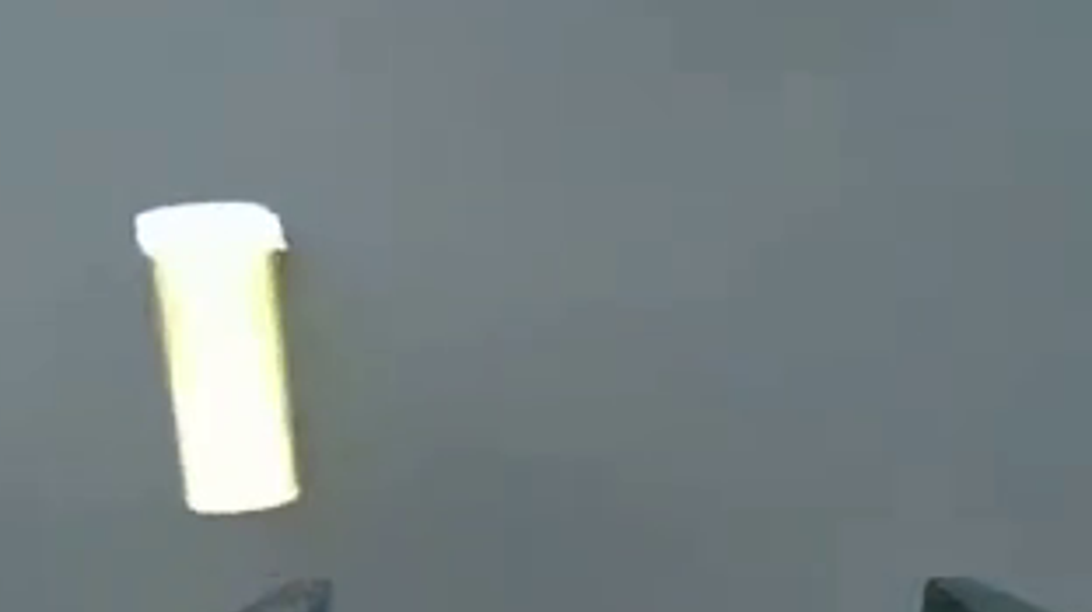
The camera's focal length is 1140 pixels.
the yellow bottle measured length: 6.4 cm
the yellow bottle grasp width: 2.5 cm
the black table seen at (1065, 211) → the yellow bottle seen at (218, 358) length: 19.8 cm
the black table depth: 26.7 cm
